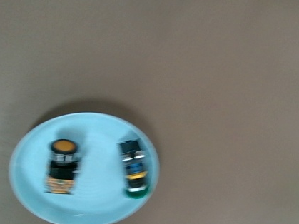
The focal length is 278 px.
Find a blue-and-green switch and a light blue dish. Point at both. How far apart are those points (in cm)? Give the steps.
Blue-and-green switch: pixel (135, 168), depth ≈ 36.1 cm
Light blue dish: pixel (82, 169), depth ≈ 38.2 cm
Difference in the image plane ≈ 7.6 cm
Depth difference = 38.2 − 36.1 = 2.1 cm
Straight-line distance = √(difference in the image plane² + depth difference²) = √(7.6² + 2.1²) = 7.9 cm
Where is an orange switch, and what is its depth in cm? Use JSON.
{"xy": [63, 163], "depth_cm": 33.6}
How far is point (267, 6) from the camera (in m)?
0.339
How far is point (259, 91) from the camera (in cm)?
39.5
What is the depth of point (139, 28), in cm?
31.4
